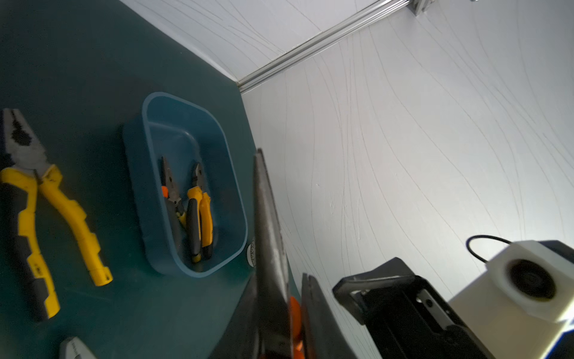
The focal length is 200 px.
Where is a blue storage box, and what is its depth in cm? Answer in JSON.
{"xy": [176, 131], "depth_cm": 35.7}
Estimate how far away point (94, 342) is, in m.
0.20
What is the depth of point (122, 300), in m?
0.23
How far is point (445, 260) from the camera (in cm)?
53.6
